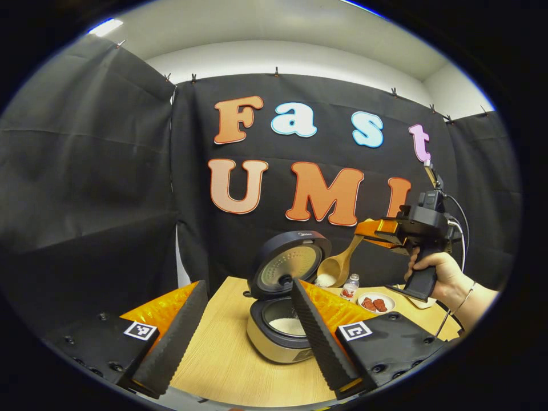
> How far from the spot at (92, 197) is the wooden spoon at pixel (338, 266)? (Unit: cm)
80.2 centimetres
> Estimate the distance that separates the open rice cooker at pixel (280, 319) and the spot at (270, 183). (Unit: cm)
67.3 centimetres
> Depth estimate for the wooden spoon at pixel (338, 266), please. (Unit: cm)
37.8 centimetres
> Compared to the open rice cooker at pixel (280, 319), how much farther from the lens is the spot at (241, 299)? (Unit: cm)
19.0 centimetres
